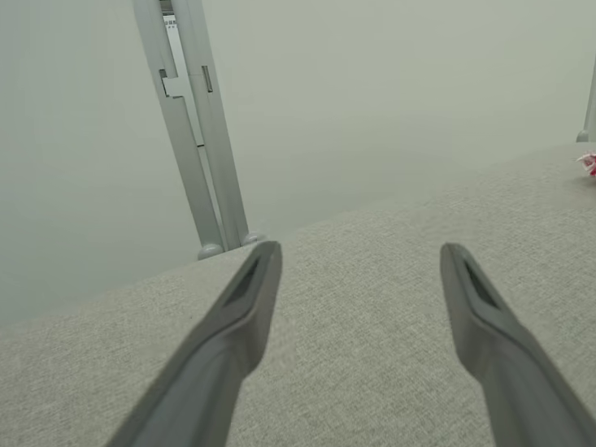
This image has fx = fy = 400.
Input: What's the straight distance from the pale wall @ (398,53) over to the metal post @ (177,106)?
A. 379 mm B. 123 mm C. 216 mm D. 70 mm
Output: A.
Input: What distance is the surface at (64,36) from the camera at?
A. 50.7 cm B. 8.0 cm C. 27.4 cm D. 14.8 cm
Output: A.
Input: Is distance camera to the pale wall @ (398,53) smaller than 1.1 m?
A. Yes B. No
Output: A.
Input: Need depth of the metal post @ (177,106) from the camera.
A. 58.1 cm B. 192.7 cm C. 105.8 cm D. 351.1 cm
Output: A.
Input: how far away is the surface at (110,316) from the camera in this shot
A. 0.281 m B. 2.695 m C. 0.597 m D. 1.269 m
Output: A.
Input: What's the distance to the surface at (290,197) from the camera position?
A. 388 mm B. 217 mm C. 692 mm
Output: C.
